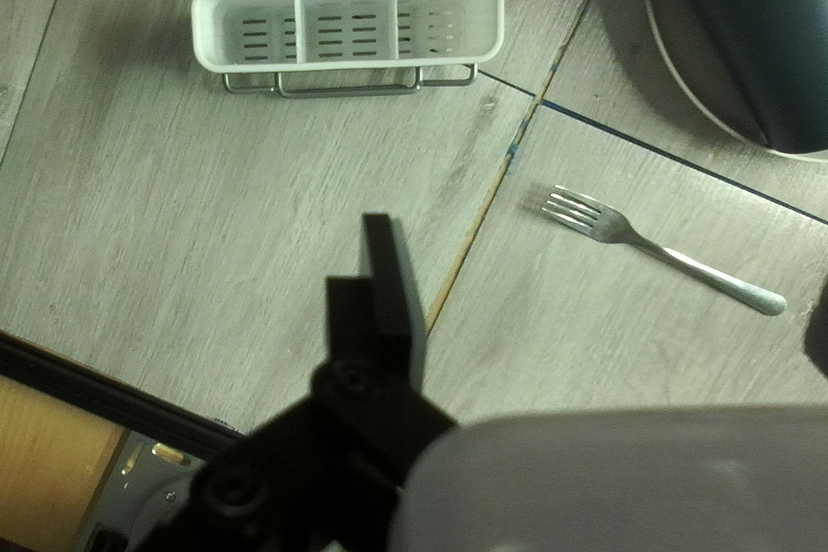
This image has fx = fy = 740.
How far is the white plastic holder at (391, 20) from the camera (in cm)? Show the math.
Physical span: about 15.9 cm
Edges: (193, 29), (503, 15)
Span in the image = sqrt((503 - 193)^2 + (29 - 15)^2) = 310 px
Distance from the camera = focal length * physical span / span in the image = 740 * 15.9 / 310 = 38.0 cm
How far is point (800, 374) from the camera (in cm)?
50.8
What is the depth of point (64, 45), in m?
0.487
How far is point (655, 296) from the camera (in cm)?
50.3
